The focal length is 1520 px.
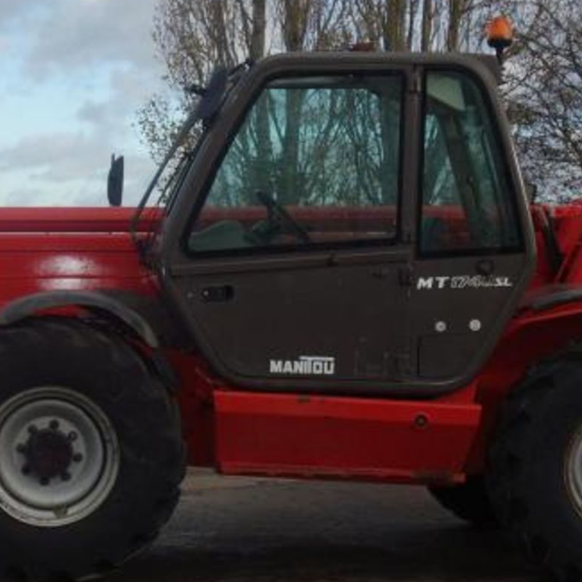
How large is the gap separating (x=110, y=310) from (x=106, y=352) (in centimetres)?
27

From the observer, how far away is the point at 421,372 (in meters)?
7.07

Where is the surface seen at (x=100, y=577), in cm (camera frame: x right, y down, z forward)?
(-93, 141, 740)

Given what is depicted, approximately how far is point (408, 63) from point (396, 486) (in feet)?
12.3

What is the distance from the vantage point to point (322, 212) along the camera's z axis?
705 cm

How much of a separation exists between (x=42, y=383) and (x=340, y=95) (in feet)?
6.30

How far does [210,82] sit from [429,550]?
2886 millimetres

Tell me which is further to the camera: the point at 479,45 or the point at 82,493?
the point at 479,45

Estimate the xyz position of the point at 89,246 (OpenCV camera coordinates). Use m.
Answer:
(-0.98, -0.22, 7.31)

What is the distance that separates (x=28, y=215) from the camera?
24.6ft

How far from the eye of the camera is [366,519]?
30.8 ft

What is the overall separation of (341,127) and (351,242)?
0.54 m

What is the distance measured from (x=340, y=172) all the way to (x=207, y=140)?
0.63 meters

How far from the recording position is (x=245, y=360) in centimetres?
697

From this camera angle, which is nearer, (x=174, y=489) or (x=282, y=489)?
(x=174, y=489)

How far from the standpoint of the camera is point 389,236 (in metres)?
7.05

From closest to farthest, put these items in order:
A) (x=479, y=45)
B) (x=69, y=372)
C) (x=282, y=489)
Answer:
(x=69, y=372), (x=282, y=489), (x=479, y=45)

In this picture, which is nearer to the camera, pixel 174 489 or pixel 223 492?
pixel 174 489

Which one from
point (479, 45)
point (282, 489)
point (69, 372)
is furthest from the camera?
point (479, 45)

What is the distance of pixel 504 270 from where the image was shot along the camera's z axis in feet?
23.3

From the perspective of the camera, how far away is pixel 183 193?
22.9 feet

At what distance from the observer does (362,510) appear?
9731 mm

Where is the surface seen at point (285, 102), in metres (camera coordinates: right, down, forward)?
(-0.03, -0.87, 7.04)
